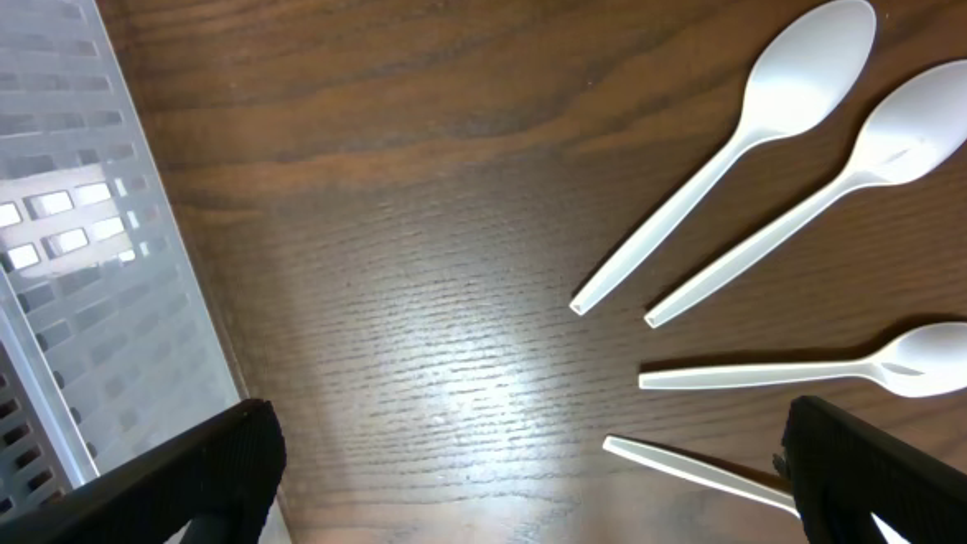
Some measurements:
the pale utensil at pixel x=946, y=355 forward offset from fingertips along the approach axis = 12.7 cm
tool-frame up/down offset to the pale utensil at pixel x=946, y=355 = Down by 7.3 cm
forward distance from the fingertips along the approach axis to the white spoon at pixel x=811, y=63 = 14.6 cm
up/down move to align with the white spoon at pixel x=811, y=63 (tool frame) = Up by 5.0 cm
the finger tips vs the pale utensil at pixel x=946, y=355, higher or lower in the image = Lower
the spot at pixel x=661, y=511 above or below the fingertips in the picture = Below
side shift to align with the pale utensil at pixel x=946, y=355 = Right by 19.1 cm
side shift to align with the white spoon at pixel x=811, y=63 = Right by 11.1 cm
